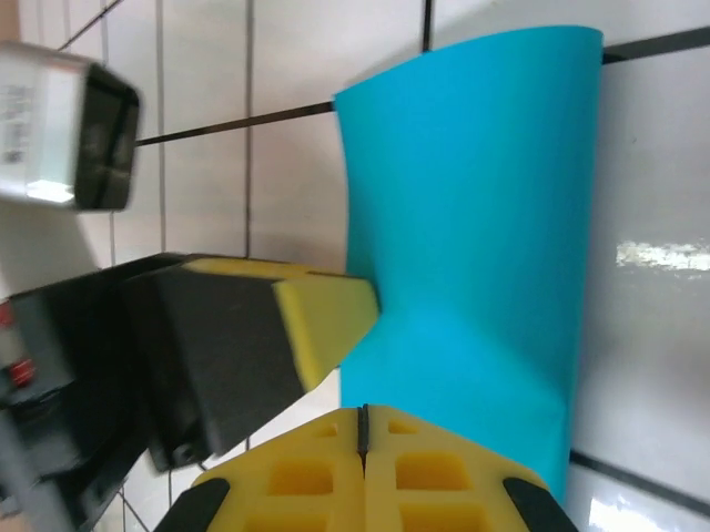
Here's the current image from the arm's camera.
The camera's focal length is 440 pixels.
1. How far back from the lens is the spot at column 80, row 351?
Roughly 109 mm
2. How far back from the lens is the spot at column 615, row 346?
Roughly 105 mm
3. How far back from the lens is the spot at column 139, row 500?
Roughly 356 mm
4. How far back from the lens is the spot at column 110, row 447?
Roughly 121 mm
5. How far back from the lens is the spot at column 303, row 464?
Roughly 71 mm
6. How far back from the lens is the spot at column 366, row 394?
Roughly 161 mm
7. Give me the depth of the spot at column 80, row 497.
Roughly 110 mm
